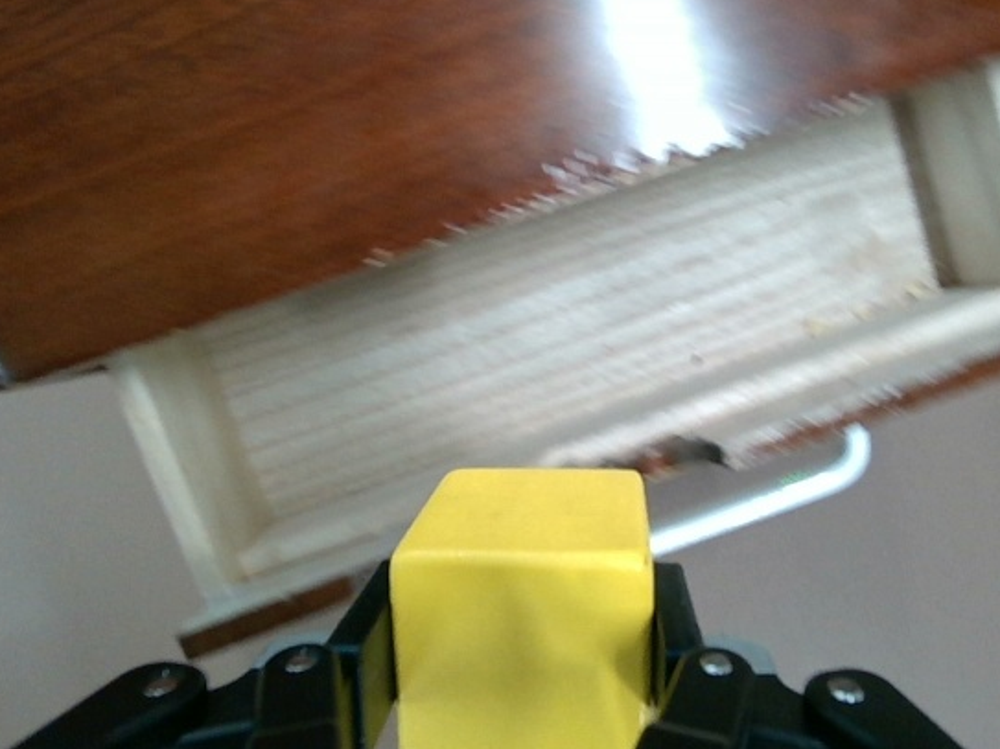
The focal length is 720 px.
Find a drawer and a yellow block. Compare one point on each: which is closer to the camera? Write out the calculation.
Drawer: pixel (824, 275), depth ≈ 30.2 cm
Yellow block: pixel (522, 569), depth ≈ 13.3 cm
Comparison: 13.3 < 30.2
Closer to the camera: yellow block
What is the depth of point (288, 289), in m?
0.201
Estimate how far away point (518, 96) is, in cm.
20.2
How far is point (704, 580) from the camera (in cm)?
42.9
